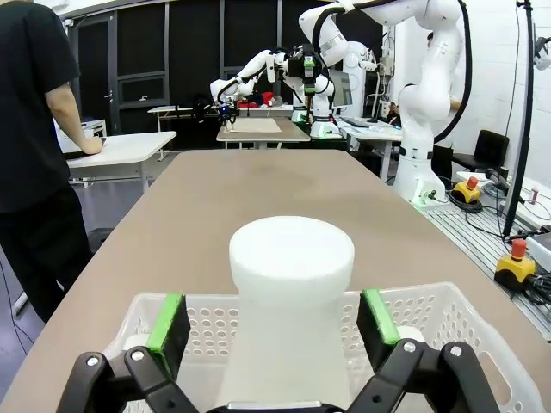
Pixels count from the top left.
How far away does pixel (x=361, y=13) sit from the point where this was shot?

433.9 centimetres

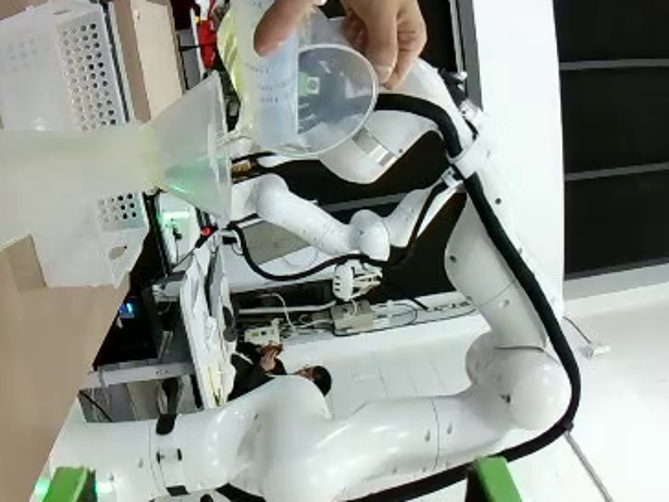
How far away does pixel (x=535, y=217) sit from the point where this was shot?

494.9 centimetres

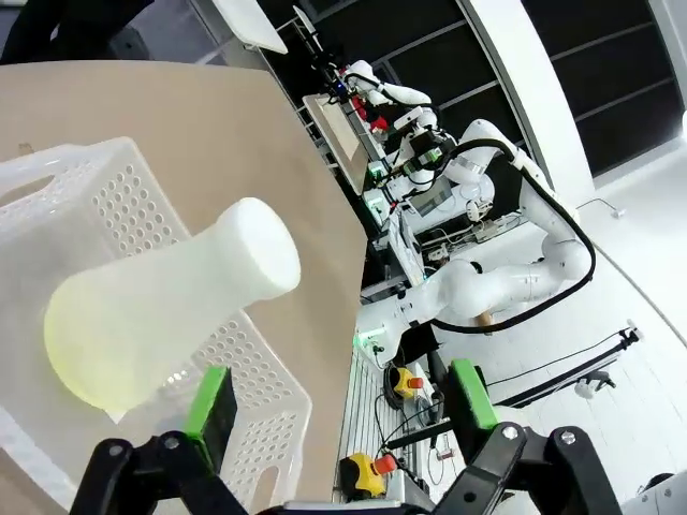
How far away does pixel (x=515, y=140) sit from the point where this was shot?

472.2 centimetres

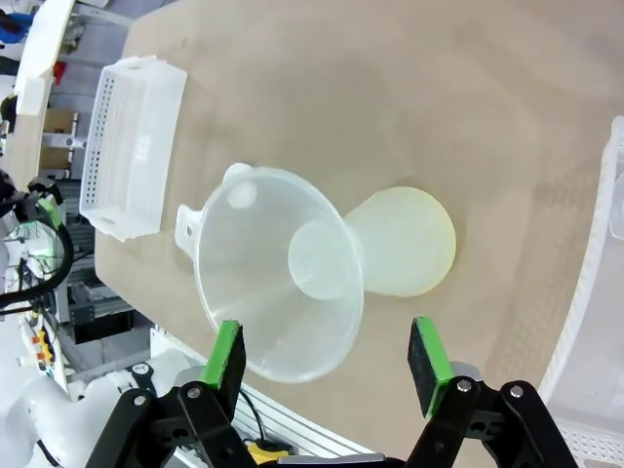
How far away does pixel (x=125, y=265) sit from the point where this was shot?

63.2 centimetres

